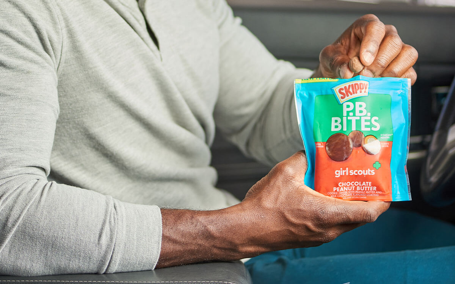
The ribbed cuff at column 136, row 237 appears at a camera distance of 0.747m.
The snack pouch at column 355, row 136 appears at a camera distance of 0.784m.
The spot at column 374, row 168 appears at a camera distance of 0.789m.
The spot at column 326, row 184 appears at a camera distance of 0.791m.
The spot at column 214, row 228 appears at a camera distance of 0.786m.
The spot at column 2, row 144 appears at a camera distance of 0.731m.
